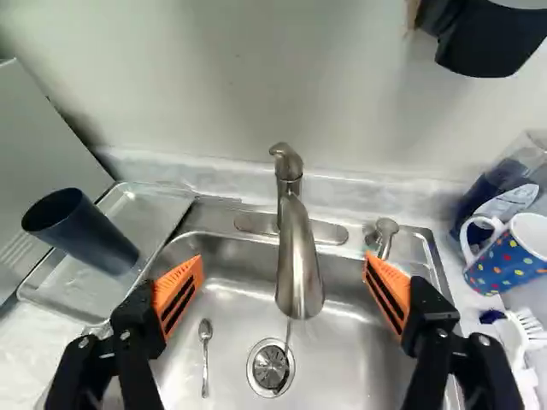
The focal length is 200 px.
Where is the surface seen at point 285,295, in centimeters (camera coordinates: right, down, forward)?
(0.4, 8.1, 19.7)

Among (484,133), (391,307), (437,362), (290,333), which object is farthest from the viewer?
(290,333)

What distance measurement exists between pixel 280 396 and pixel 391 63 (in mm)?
651

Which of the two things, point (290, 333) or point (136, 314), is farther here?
point (290, 333)

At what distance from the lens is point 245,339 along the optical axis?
0.505 meters

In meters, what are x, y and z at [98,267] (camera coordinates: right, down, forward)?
(-0.340, 0.104, 0.373)

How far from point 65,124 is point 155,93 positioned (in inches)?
8.01

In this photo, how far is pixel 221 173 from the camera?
0.489 meters

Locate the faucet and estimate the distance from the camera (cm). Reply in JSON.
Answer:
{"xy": [299, 256], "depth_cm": 19.9}

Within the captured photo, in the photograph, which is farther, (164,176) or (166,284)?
(164,176)

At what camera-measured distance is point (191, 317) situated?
521 mm

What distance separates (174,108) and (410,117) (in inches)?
17.40

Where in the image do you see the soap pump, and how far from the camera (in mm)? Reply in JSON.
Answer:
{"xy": [384, 236], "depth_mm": 380}

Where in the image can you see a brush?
(516, 332)

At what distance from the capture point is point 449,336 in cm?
10.0

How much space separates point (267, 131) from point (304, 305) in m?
0.335

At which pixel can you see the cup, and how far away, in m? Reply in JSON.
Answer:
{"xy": [85, 236], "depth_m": 0.314}

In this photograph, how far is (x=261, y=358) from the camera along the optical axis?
0.481 m

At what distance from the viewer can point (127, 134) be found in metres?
0.487

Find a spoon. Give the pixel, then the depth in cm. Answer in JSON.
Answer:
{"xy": [205, 354], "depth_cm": 48.3}

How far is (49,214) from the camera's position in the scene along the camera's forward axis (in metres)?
0.319

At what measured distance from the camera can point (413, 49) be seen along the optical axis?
0.890 ft
